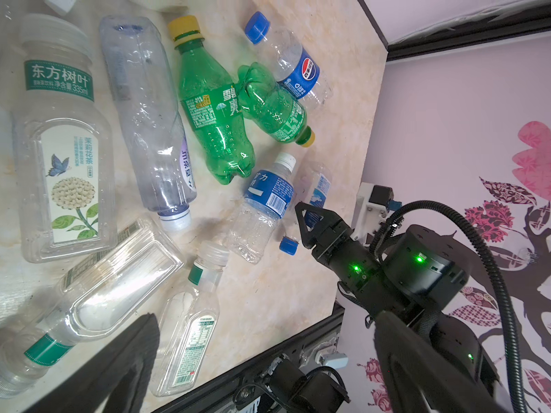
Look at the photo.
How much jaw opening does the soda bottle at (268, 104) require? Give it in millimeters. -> It's about 58 mm across.
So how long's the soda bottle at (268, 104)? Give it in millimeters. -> It's about 154 mm long.
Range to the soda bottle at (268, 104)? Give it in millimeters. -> Its depth is about 292 mm.
